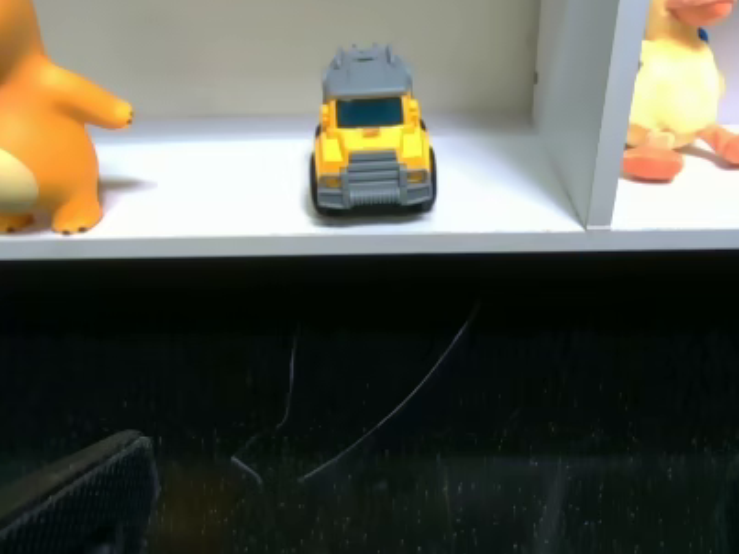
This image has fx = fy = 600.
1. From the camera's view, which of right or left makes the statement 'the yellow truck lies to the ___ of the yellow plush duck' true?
left
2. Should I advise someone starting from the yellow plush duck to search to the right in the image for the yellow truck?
no
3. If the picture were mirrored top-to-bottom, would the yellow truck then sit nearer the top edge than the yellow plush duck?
yes
